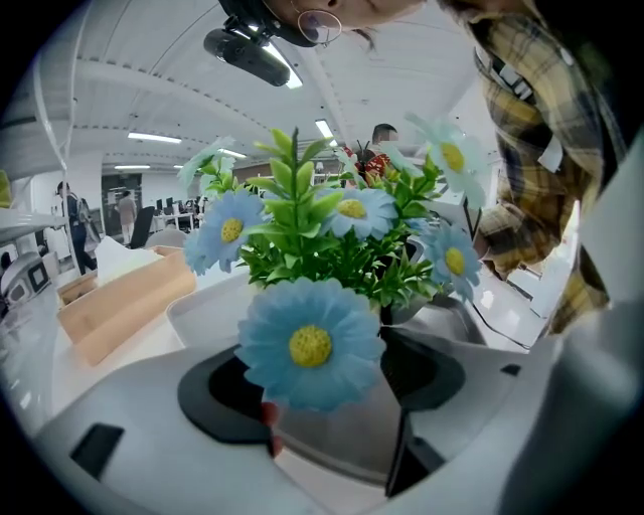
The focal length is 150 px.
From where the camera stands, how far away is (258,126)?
1.861 metres

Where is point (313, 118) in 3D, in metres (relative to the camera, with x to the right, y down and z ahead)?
(-0.148, -2.094, 1.798)

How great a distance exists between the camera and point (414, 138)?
2.162 metres

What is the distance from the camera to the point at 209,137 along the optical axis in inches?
70.85

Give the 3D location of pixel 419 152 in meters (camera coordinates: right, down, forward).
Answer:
(2.067, -2.279, 2.569)

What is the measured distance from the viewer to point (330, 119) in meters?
1.897

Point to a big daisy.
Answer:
(313,343)

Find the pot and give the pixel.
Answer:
[332,434]

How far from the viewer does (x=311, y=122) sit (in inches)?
74.03

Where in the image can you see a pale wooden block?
(122, 303)

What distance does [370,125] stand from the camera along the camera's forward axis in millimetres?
2012

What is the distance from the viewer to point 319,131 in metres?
2.097

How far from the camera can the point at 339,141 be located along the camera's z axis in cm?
245.6
